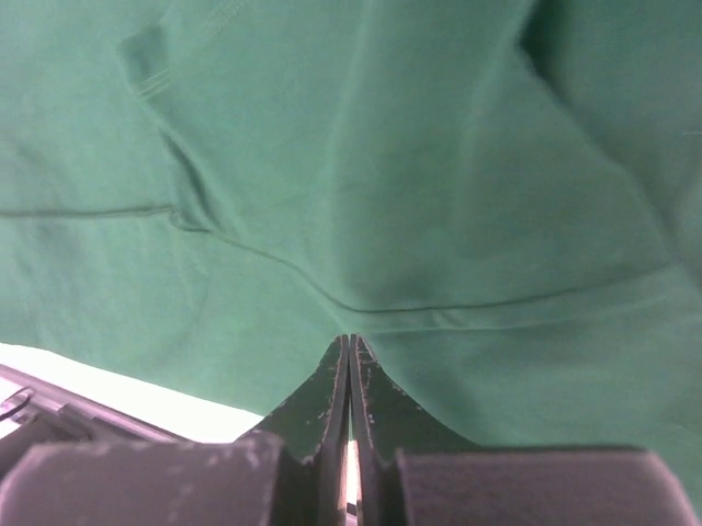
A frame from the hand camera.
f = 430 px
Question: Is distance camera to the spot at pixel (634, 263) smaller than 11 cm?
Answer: no

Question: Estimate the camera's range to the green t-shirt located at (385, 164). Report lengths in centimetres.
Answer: about 17.3 cm

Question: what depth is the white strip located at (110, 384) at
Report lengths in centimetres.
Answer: about 39.2 cm

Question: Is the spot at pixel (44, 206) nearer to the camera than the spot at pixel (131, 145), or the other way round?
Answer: the spot at pixel (131, 145)

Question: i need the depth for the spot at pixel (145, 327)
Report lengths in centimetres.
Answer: about 32.1 cm

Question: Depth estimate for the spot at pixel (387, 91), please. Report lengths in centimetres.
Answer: about 16.2 cm

